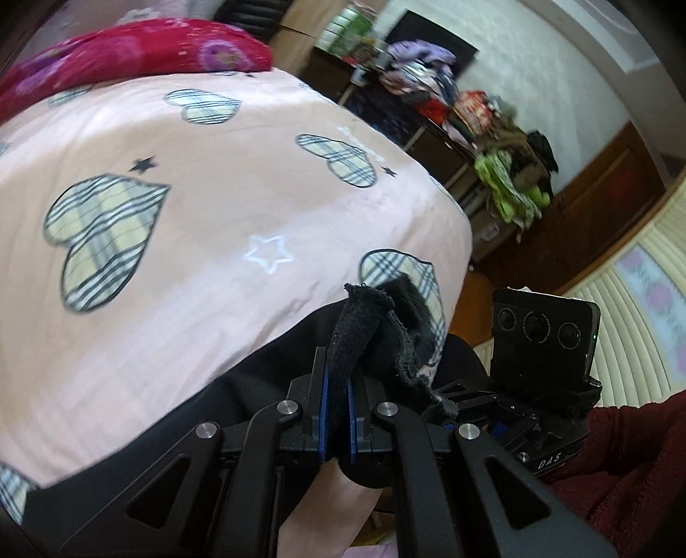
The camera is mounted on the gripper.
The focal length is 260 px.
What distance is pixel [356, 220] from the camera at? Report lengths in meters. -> Around 0.472 meters.
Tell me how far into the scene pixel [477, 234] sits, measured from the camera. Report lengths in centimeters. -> It's about 191.6 centimeters away.
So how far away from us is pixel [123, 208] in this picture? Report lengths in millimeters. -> It's 261 millimeters away.
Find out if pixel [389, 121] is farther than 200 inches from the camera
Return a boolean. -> false
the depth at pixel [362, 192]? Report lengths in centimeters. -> Pixel [362, 192] sits about 54.2 centimeters away.
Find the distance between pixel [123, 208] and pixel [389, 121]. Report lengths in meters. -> 1.997 meters
